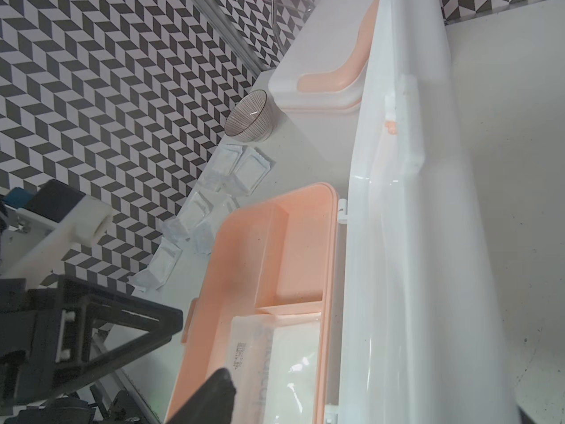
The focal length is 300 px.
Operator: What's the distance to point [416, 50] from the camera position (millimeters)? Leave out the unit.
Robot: 92
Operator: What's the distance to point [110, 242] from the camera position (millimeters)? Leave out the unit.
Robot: 678
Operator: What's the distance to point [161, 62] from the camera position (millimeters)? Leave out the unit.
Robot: 700
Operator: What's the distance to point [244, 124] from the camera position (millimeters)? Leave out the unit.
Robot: 643
